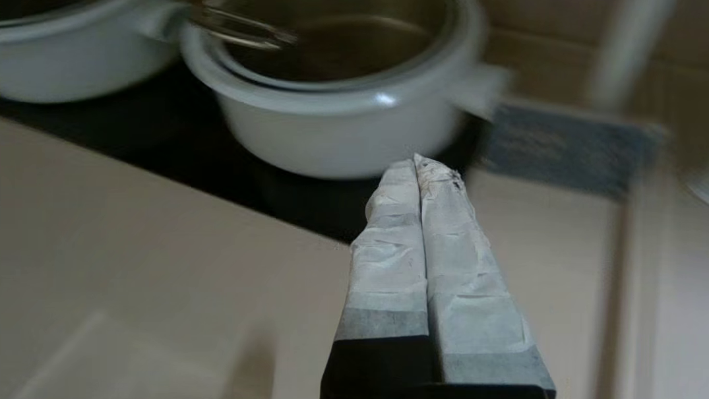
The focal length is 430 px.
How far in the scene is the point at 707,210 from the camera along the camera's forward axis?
1.315 ft

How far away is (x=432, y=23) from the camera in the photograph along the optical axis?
0.528 m

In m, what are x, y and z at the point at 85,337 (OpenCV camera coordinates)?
(-0.235, 0.121, 0.387)

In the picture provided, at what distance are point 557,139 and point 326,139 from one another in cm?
22.4

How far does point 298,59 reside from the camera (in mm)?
574

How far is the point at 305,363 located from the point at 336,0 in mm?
485

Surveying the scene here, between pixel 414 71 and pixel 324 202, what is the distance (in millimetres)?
163

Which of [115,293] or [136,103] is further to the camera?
[136,103]

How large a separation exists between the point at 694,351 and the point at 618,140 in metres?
0.188

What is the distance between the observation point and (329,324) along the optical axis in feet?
1.195

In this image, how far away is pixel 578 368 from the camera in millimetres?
332

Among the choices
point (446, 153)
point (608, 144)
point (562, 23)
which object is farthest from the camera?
point (562, 23)

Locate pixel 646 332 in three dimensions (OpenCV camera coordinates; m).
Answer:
(0.241, 0.110, 0.333)

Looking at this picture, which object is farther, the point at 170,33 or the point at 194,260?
the point at 170,33

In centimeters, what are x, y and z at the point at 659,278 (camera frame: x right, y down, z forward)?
(27.4, 7.1, 36.2)

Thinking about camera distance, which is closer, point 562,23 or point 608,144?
point 608,144

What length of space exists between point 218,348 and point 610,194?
40.0 cm

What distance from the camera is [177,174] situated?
0.516 metres

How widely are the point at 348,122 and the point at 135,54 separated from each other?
374 mm

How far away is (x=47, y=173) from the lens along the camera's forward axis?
1.784 feet

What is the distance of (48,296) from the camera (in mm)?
424

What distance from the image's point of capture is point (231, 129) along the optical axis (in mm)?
515

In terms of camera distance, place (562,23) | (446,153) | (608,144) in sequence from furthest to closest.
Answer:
(562,23)
(446,153)
(608,144)
